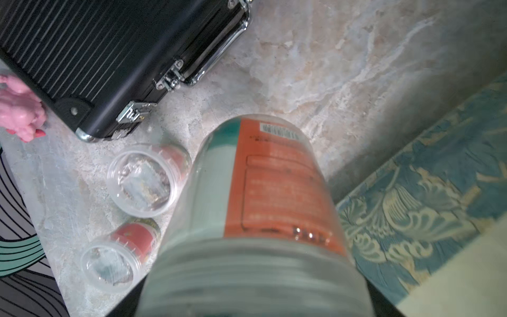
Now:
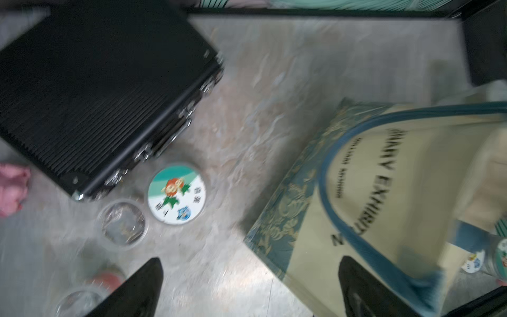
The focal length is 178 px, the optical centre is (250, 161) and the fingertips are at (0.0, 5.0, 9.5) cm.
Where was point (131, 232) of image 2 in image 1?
[154, 195]
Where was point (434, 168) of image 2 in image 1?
out of view
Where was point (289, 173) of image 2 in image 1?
[414, 144]
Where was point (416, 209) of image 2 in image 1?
out of view
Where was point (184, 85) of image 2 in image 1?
out of view
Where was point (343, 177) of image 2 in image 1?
out of view
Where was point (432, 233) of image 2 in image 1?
out of view
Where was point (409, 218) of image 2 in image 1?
out of view
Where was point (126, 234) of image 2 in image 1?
[148, 196]
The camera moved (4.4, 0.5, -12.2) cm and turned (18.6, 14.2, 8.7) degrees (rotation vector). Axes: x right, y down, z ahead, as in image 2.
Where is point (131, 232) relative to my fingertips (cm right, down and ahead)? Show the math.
Same point in image 1: (154, 195)
Lens distortion: small
Corrected for the turn = (154, 195) rotated by (-18.6, -14.2, -8.7) degrees = (77, 302)
Disparity in y = 302 - 232 = 70 px
Pixels from centre = 302 - 161 = 141 px
Depth = (focal length × move down - pixels from centre × move ahead) / disparity = (178 × 0.5 - 141 × (-12.2)) / 70 = (89 - (-1720.2)) / 70 = 1809.2 / 70 = 25.8 cm
Right of the camera ≈ -17.3 cm
Down from the camera ≈ 9.8 cm
Offset = (right, down, depth) - fingertips = (-17.3, 9.8, 25.8) - (0.0, 5.0, 9.5) = (-17.3, 4.8, 16.3) cm
If I closed now, would that point be between the fingertips? no
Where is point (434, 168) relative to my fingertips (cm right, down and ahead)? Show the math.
Same point in image 1: out of view, so can't triangulate
Estimated depth ≈ 15.6 cm
Right of the camera = (x - centre x) × depth / focal length = (434 - 250) × 15.6 / 178 = 16.1 cm
Down from the camera = (y - centre y) × depth / focal length = (168 - 161) × 15.6 / 178 = 0.6 cm
Offset = (right, down, depth) - fingertips = (16.1, 0.6, 15.6) - (0.0, 5.0, 9.5) = (16.1, -4.4, 6.1) cm
If I closed now, would that point be between the fingertips? no
